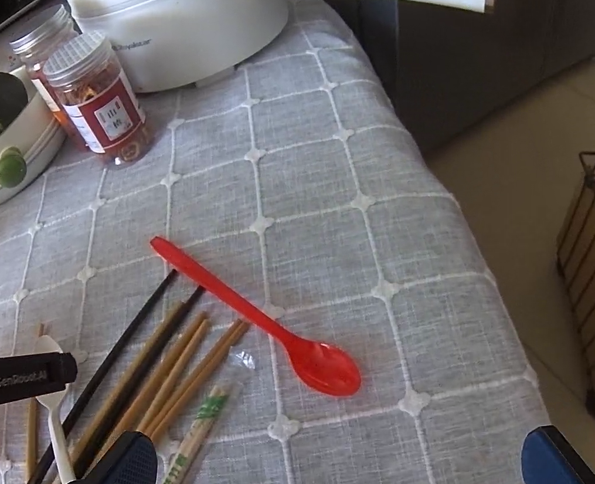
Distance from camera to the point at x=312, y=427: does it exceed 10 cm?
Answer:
Yes.
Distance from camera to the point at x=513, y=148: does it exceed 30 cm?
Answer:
Yes.
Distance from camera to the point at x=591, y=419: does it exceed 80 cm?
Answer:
No.
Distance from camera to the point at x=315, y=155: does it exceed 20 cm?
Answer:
Yes.
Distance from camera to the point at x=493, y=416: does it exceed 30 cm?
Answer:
No.
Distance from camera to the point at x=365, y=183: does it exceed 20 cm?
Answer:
Yes.
